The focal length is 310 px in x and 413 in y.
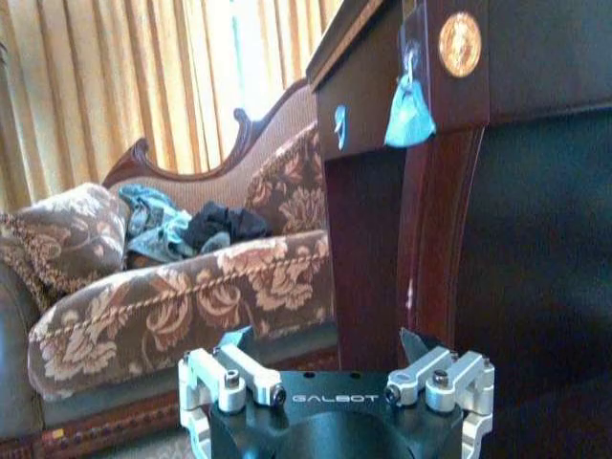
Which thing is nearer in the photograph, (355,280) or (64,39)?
(355,280)

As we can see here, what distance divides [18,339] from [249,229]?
83.5cm

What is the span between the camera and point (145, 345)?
36.43 inches

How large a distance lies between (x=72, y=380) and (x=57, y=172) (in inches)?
71.51

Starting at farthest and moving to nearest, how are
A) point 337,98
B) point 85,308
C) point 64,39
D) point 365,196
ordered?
point 64,39, point 85,308, point 365,196, point 337,98

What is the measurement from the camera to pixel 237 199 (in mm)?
1850

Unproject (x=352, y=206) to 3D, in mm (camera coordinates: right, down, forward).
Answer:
(102, -50, 733)

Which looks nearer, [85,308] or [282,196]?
[85,308]

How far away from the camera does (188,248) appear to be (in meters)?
1.403

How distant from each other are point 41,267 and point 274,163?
3.398 ft

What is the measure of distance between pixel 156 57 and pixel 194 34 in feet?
1.008

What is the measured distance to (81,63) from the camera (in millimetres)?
2195

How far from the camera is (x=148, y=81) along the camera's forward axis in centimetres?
228.5

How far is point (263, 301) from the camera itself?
990 millimetres

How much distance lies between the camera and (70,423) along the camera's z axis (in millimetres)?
969

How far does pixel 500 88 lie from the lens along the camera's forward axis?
12.61 inches

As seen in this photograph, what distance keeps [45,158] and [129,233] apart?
4.247 feet

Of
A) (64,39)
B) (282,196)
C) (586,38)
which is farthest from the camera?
(64,39)

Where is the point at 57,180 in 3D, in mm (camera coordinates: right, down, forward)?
(-1777, -285, 2181)

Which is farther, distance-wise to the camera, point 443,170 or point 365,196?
point 365,196

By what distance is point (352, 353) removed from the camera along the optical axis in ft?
2.479

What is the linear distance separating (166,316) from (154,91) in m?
1.822

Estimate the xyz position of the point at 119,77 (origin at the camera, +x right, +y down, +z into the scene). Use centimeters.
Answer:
(-138.2, -85.1, 224.6)
